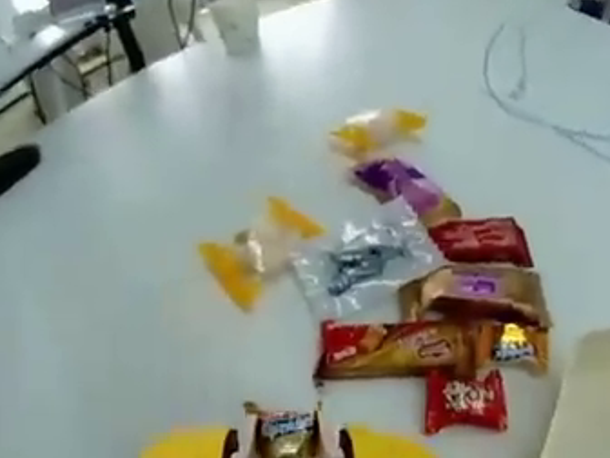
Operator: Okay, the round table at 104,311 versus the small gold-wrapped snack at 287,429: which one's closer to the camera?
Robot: the small gold-wrapped snack
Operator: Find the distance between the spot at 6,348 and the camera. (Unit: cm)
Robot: approximately 22.3 cm
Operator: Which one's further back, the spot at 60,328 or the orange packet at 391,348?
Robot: the spot at 60,328
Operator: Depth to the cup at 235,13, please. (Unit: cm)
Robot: approximately 48.1 cm
